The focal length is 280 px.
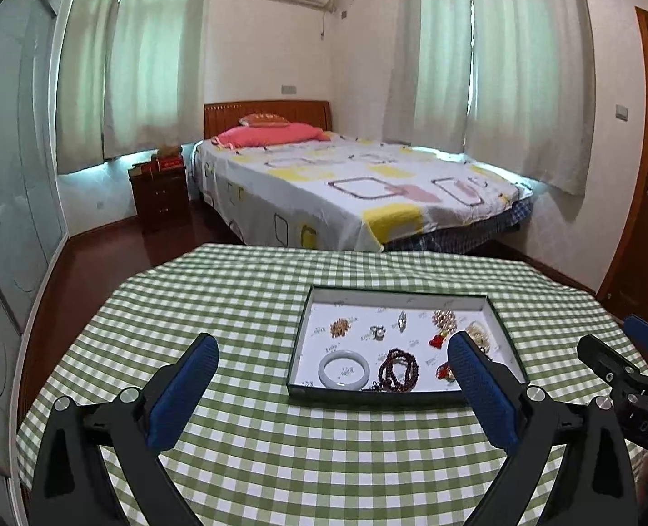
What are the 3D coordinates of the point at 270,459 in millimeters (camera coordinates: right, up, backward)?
(-61, -217, -249)

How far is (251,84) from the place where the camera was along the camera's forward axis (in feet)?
7.226

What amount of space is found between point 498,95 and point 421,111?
63.0 cm

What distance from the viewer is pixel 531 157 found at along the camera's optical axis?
1253 mm

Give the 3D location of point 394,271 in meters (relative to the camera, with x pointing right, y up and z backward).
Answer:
(0.156, -0.018, -0.611)

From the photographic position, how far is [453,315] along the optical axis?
45.9 cm

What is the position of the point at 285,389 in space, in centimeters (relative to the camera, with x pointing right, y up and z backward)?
(-5.2, -16.5, -33.7)

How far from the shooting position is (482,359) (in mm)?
86

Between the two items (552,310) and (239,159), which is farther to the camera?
(239,159)

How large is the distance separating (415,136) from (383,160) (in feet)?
2.386

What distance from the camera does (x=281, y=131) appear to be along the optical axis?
2.082 metres

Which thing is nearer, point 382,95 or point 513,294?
point 513,294

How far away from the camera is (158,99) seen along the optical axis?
170.6 centimetres

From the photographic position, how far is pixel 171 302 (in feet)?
1.569

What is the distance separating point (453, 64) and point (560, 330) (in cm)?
187.0

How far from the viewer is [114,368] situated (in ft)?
1.064

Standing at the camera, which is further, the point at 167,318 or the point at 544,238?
the point at 544,238

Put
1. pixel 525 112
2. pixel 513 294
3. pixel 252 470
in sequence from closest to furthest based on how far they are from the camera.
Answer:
1. pixel 252 470
2. pixel 513 294
3. pixel 525 112

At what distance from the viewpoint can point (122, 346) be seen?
0.366 meters

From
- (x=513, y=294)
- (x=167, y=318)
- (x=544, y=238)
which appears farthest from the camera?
(x=544, y=238)

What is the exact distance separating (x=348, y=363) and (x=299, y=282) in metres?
0.220

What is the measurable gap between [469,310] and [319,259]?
1.108ft

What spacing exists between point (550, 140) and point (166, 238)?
2.641 m
